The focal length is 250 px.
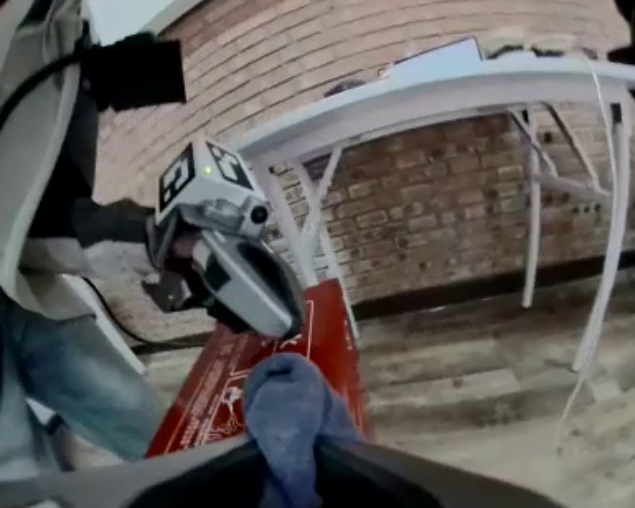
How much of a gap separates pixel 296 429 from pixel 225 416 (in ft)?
0.439

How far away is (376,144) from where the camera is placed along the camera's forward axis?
86.5 centimetres

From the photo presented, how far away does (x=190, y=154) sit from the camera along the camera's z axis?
20.8cm

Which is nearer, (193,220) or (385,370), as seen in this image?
(193,220)

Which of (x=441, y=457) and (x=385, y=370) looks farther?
(x=385, y=370)

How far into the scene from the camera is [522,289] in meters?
0.953

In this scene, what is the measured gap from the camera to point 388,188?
91.6 cm

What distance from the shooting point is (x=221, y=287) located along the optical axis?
17.9 cm

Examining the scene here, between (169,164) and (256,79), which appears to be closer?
(256,79)

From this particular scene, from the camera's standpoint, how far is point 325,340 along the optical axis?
0.217m

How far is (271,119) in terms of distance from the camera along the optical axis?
87.9 centimetres

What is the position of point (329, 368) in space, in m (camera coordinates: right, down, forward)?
(0.010, 0.088, 0.179)

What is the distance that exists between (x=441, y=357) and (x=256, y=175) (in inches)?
31.93

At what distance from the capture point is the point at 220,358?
256 mm

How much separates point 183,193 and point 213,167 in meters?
0.036

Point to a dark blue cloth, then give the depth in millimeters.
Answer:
(281, 395), 89 millimeters

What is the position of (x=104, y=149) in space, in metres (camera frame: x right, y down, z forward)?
(-1.010, -0.571, 0.980)

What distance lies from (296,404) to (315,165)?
905 mm
